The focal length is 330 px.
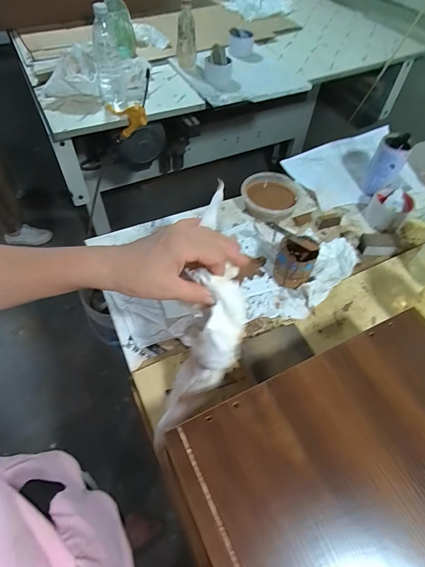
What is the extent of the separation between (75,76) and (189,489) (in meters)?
0.992

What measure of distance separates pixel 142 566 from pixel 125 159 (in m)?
1.286

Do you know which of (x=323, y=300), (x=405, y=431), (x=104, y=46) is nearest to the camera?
(x=405, y=431)

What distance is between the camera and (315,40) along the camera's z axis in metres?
1.280

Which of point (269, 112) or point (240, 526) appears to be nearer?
point (240, 526)

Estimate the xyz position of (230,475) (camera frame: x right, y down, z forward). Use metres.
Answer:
(0.017, 0.180, 0.315)

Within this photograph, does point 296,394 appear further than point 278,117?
No

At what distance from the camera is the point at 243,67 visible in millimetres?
1044

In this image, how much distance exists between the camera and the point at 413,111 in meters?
1.392

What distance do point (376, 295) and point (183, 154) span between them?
1.168 m

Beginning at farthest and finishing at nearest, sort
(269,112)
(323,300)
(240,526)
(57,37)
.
1. (269,112)
2. (57,37)
3. (323,300)
4. (240,526)

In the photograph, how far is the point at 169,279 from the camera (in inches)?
12.57

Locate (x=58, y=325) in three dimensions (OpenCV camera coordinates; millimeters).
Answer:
(-672, 182, 1458)

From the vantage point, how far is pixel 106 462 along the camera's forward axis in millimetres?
1212

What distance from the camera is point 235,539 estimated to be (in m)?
0.289

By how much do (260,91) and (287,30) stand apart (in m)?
0.569

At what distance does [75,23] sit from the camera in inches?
48.10

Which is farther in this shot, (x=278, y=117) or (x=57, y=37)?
(x=278, y=117)

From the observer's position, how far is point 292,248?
1.982ft

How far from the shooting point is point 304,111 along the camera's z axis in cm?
168.7

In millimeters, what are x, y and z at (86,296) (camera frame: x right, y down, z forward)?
(-470, 50, 1246)

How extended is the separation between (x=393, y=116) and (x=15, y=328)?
1.840m

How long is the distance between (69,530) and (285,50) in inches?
56.72
